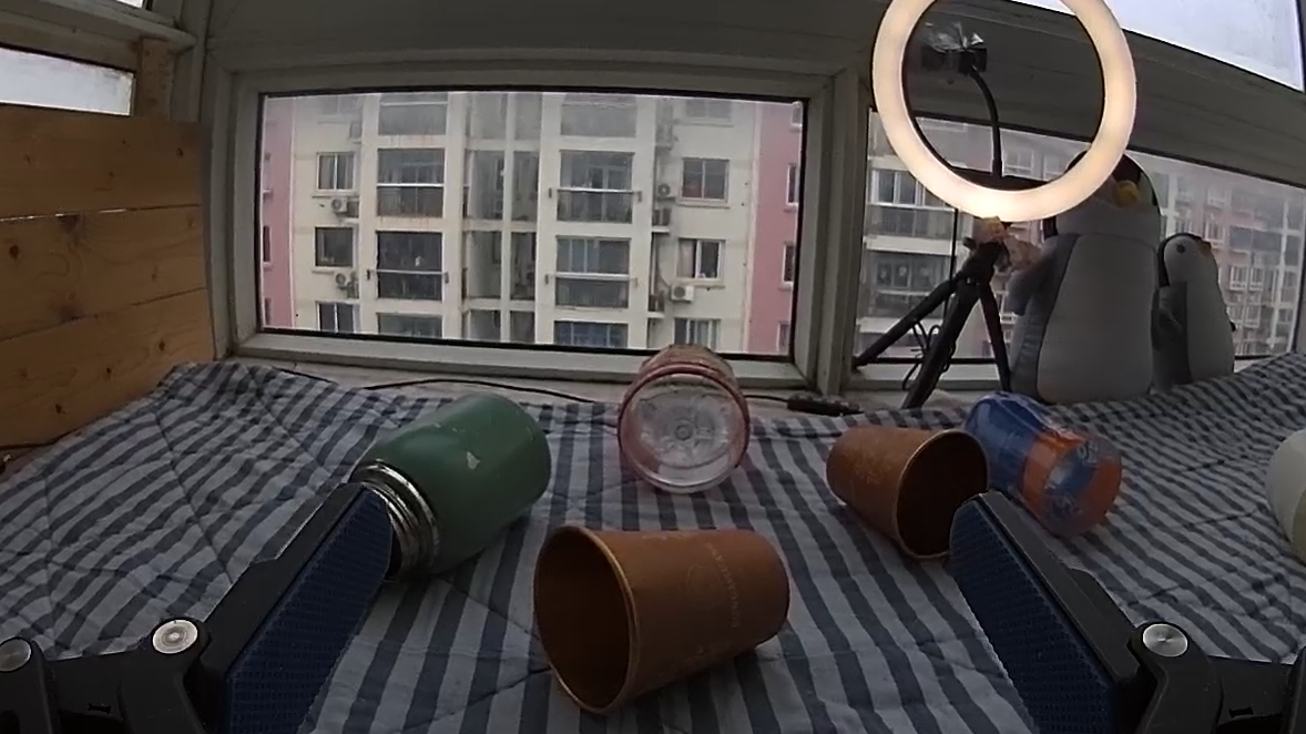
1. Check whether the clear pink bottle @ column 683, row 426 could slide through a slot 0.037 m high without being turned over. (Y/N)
N
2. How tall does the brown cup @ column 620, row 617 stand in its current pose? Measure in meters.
0.069 m
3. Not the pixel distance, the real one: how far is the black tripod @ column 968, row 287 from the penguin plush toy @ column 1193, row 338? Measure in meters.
0.350 m
